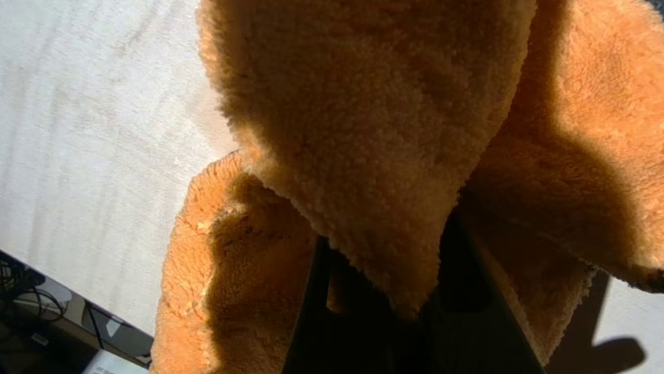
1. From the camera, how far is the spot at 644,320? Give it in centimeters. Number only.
13.3
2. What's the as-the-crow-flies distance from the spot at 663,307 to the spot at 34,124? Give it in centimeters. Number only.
20.1
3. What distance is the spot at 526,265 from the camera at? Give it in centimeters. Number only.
11.3
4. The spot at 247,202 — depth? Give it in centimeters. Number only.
11.2
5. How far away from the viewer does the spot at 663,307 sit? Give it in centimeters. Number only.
13.1
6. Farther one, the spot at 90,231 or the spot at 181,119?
spot at 90,231
